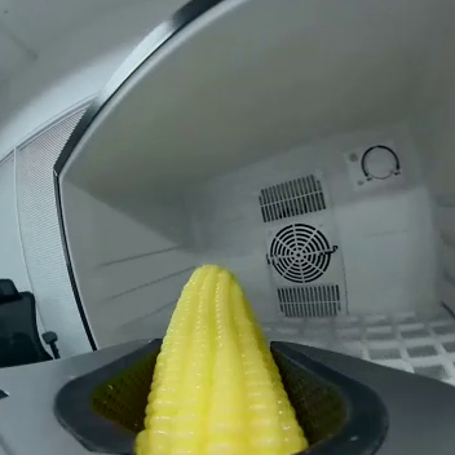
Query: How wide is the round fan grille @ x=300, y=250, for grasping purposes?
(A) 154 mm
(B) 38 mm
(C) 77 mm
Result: (C) 77 mm
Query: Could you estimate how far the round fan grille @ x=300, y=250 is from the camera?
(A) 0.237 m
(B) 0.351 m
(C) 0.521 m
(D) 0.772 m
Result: (A) 0.237 m
